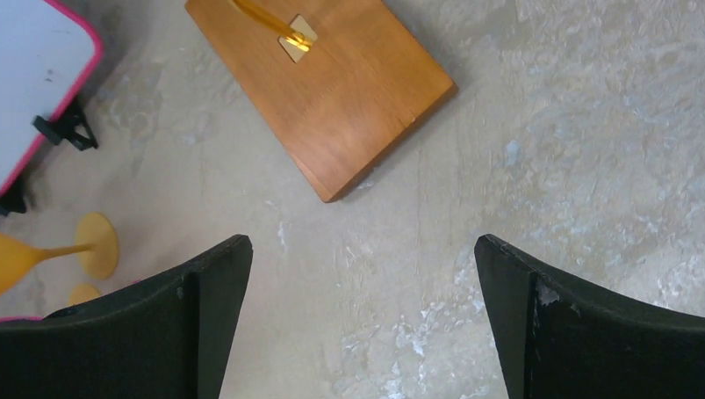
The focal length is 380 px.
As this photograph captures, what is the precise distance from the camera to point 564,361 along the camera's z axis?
0.270 ft

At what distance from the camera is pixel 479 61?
0.24m

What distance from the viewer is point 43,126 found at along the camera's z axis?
386 millimetres

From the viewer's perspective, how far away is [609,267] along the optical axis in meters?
0.22

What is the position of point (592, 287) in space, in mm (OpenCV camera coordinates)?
(58, 21, 89)

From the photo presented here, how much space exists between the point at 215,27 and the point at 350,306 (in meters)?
0.25

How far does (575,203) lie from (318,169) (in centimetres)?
16.9

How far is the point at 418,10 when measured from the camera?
0.848 ft

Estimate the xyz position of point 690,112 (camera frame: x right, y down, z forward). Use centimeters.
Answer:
(18.2, -4.7, 19.7)

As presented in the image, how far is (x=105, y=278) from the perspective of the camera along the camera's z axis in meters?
0.42

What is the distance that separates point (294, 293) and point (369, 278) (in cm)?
7.0

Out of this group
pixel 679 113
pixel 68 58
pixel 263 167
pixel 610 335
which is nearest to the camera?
pixel 610 335

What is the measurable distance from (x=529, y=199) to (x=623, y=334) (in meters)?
0.18

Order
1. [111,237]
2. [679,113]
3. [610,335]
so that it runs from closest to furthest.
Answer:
[610,335] < [679,113] < [111,237]

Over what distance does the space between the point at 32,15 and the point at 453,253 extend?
0.39m

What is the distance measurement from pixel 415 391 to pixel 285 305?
123 mm

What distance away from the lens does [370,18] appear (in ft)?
0.82

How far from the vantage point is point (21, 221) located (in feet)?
1.62

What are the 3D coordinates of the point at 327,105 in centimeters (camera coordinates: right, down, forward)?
(-1.8, -6.6, 27.0)

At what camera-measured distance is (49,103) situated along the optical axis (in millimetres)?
383

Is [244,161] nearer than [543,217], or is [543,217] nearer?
[543,217]

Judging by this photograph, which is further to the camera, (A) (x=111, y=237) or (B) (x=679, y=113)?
(A) (x=111, y=237)

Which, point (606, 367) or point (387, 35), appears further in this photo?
point (387, 35)
